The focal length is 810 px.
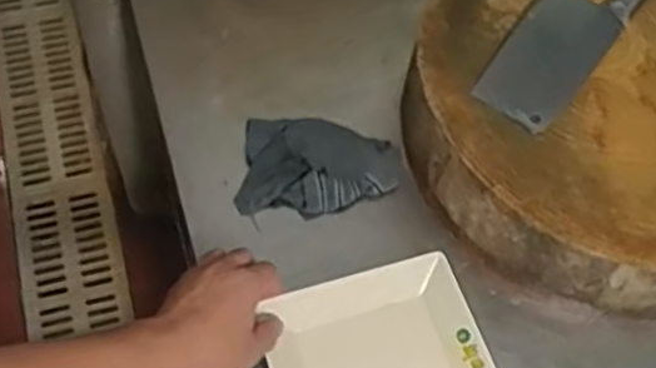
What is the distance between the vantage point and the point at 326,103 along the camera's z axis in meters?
0.896

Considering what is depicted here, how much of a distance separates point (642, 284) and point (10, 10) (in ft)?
6.119

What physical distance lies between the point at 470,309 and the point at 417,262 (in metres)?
0.065

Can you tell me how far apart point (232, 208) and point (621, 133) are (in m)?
0.393

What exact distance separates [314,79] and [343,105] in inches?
1.70

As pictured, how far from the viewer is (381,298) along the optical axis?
74.9 centimetres

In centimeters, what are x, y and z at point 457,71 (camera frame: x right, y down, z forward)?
(12.6, -11.0, 79.3)

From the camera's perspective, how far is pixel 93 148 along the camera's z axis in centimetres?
185.6

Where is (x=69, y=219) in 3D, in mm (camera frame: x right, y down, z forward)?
(-572, 79, 1784)

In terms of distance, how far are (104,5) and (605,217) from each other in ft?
2.617

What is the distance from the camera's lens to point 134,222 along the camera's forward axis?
1.789m

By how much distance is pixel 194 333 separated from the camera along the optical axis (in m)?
0.602

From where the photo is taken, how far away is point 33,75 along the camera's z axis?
203.4 cm

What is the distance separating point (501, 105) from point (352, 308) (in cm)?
23.9

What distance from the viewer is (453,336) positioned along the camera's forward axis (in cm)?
73.4

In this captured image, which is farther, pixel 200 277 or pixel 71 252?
pixel 71 252

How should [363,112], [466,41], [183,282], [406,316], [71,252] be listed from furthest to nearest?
1. [71,252]
2. [363,112]
3. [466,41]
4. [406,316]
5. [183,282]

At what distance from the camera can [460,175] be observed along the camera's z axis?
76.5 cm

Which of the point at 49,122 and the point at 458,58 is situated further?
the point at 49,122

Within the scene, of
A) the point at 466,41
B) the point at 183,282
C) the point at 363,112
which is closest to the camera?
the point at 183,282

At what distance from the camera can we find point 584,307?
80.6 cm

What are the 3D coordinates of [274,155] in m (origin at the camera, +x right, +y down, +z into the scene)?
(-0.055, -0.029, 0.835)

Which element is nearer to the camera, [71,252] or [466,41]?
[466,41]
